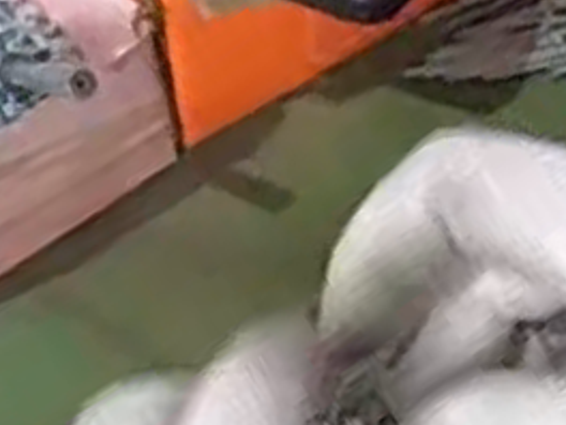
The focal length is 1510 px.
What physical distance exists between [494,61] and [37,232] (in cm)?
15.3

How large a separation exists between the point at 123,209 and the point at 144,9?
62 millimetres

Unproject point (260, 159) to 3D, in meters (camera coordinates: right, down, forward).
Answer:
(-0.007, -0.016, 0.455)

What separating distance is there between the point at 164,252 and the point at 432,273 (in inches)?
6.22

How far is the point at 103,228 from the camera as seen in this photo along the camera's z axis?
0.443 metres

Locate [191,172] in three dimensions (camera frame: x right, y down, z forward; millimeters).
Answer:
(-28, -12, 455)

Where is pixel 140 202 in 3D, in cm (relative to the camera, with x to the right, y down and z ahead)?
(-4.2, -0.3, 44.9)

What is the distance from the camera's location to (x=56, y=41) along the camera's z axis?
18.00 inches

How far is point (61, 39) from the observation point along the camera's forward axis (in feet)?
1.502

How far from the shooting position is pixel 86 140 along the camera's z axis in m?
0.418

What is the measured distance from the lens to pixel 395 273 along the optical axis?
0.288m

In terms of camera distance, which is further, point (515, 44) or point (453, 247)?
point (515, 44)

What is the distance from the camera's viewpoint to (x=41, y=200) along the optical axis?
16.44 inches

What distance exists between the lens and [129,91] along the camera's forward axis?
0.418m

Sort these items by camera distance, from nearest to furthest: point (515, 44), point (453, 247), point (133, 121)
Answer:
1. point (453, 247)
2. point (133, 121)
3. point (515, 44)

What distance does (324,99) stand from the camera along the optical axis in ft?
1.563

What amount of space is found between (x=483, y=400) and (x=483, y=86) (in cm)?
20.0

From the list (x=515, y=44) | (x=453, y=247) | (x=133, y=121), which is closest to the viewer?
(x=453, y=247)

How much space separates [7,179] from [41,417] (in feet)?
0.211

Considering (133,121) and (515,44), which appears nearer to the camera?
(133,121)

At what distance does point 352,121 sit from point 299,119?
0.054ft

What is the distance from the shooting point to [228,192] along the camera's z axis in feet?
1.464
